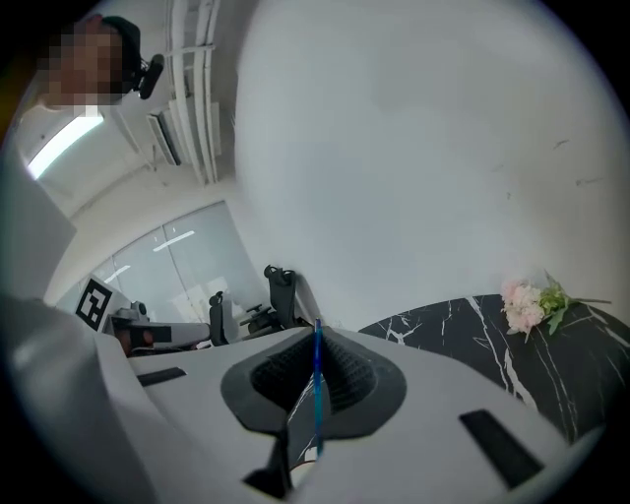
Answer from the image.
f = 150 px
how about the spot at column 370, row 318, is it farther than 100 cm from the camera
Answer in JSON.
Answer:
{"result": false}
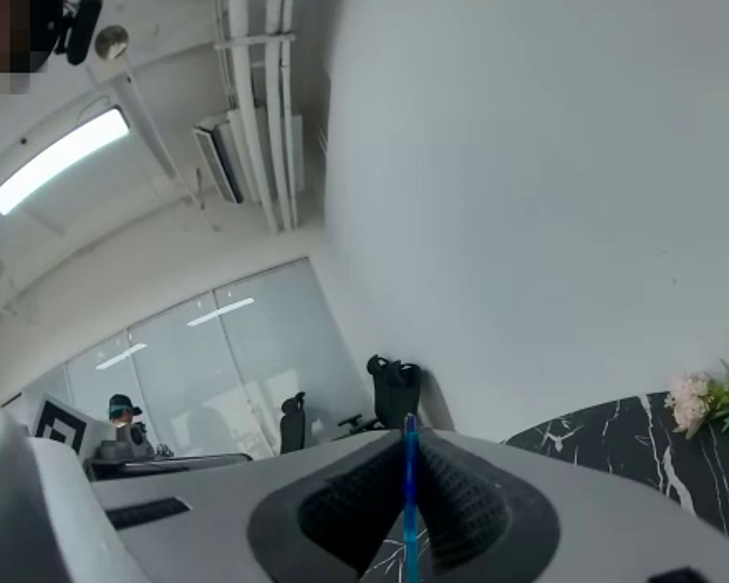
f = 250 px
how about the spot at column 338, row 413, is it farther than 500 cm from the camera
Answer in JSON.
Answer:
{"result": false}
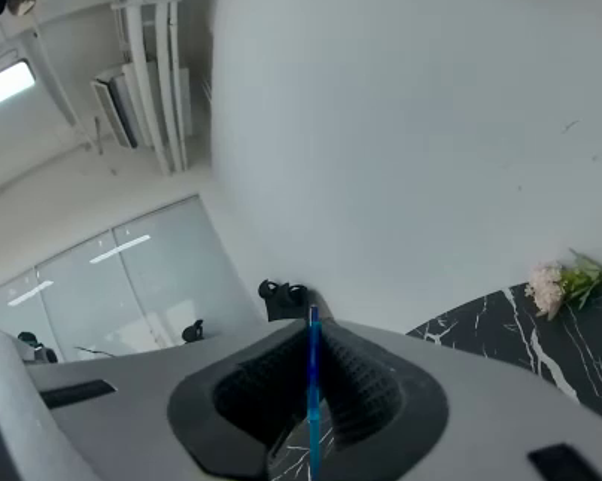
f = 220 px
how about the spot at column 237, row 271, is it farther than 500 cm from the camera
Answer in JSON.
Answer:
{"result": false}
